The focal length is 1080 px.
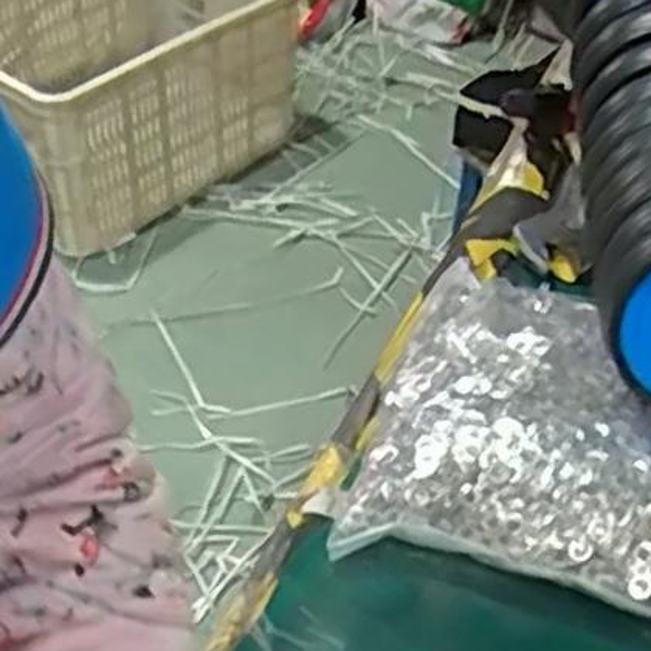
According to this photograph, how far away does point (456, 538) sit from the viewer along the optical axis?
64.6 centimetres

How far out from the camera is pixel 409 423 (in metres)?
0.700

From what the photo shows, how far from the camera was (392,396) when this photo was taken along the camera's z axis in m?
0.730

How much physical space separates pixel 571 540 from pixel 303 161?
5.344 ft

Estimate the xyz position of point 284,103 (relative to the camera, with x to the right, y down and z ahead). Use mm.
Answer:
(-84, -439, 2202)

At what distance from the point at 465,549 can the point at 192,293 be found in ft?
4.489

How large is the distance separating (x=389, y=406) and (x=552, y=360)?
0.110 meters

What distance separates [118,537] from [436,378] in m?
0.379

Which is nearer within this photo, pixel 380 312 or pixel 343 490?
pixel 343 490

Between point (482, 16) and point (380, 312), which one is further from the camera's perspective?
point (482, 16)

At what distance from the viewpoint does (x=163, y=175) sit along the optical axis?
2024 mm

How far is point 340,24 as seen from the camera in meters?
2.594

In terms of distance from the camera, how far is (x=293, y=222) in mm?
2040

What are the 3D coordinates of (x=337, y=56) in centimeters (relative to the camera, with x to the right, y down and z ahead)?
(2.4, -61.2, 255.0)

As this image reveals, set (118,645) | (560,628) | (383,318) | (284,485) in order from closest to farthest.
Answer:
(118,645) → (560,628) → (284,485) → (383,318)

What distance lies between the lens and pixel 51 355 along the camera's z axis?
1.173 feet

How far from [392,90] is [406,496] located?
5.990ft

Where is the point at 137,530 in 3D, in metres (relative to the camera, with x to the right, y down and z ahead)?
(-0.067, 0.073, 0.377)

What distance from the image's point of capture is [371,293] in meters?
1.891

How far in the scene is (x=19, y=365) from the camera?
0.349 m

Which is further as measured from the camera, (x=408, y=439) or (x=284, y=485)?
(x=284, y=485)

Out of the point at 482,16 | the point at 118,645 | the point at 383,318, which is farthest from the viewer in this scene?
the point at 482,16

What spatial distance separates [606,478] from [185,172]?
4.947 ft
